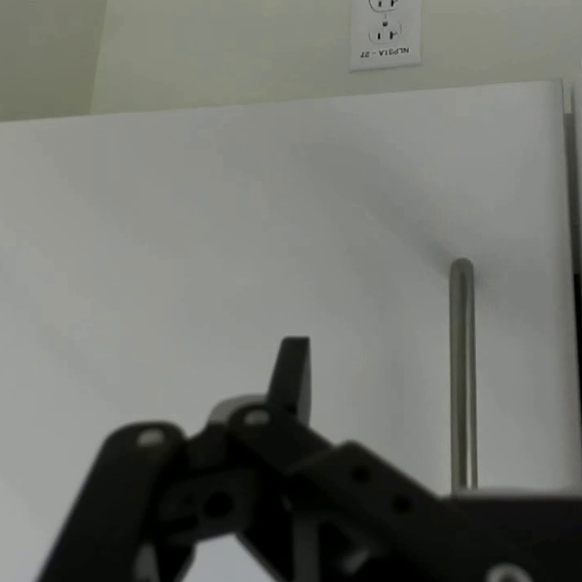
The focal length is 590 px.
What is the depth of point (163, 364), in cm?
22.7
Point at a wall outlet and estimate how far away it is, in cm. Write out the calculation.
Pixel: (390, 41)
Opposite edges: (351, 35), (420, 35)
Span in the image = 420 - 351 = 69 px
Actual span ~ 7.3 cm
Distance = focal length * actual span / span in the image = 590 * 7.3 / 69 = 62.4 cm
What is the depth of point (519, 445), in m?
0.194
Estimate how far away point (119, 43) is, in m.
0.683
